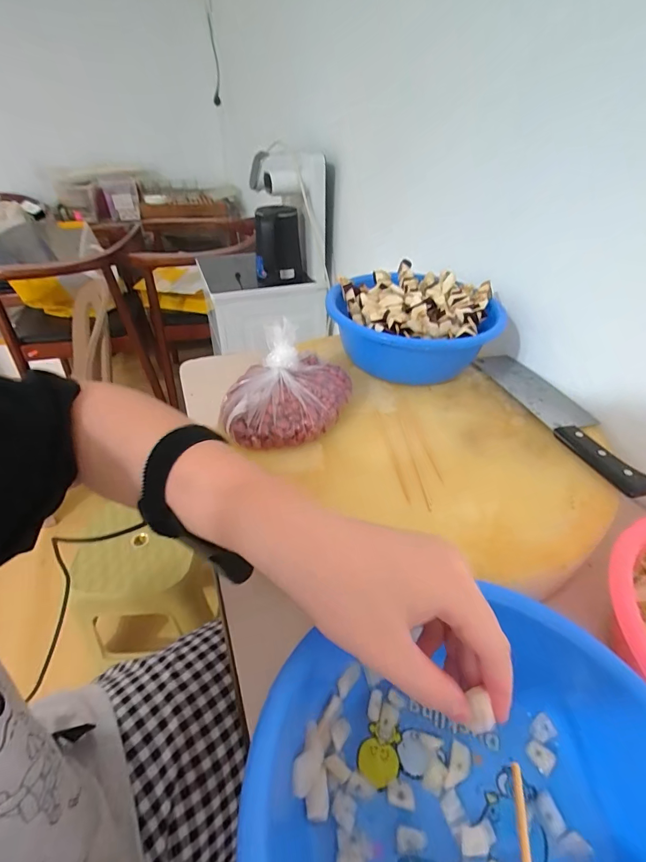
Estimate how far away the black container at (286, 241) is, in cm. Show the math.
Endpoints: (282, 205), (282, 285)
Actual size ≈ 21.1 cm
Apparent size = 285 − 205 = 80 px
Focal length ≈ 390 px
Depth = focal length × actual size / apparent size = 390 × 21.1 / 80 = 102.9 cm
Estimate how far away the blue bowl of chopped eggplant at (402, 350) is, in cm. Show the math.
Endpoints: (325, 309), (507, 324)
Actual size ≈ 23.8 cm
Apparent size = √((507 − 325)² + (324 − 309)²) = 183 px
Depth = focal length × actual size / apparent size = 390 × 23.8 / 183 = 50.7 cm
